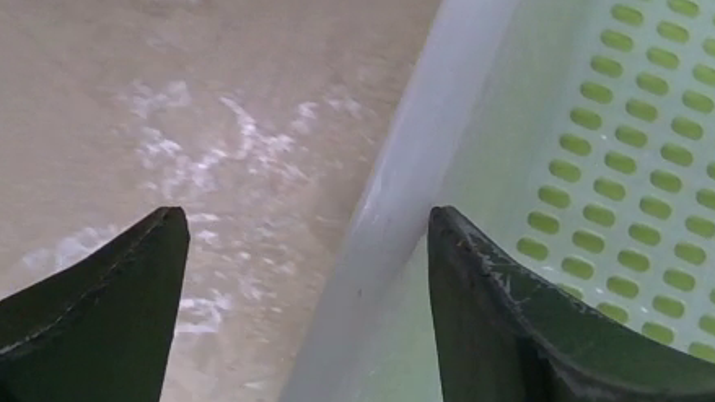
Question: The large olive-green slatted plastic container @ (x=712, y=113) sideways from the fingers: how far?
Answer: 129 millimeters to the right

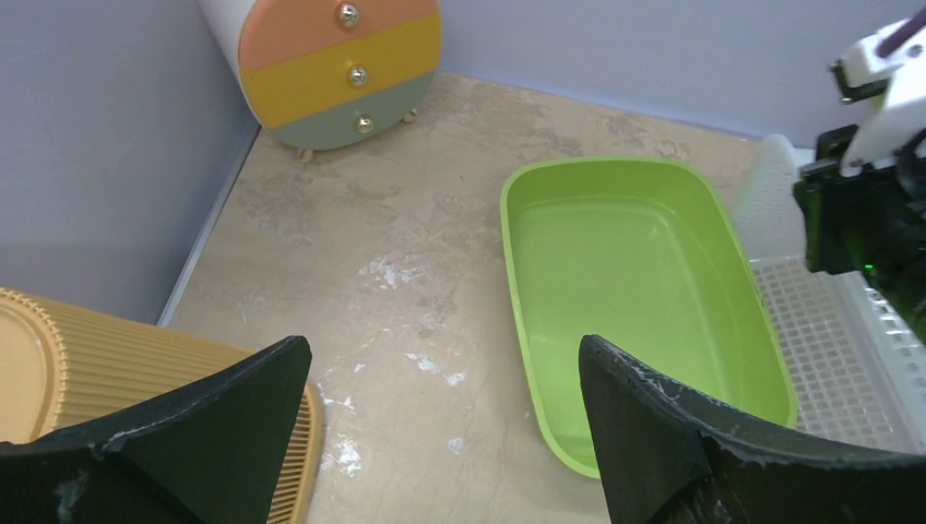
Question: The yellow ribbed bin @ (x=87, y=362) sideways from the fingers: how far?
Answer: 166 millimeters to the left

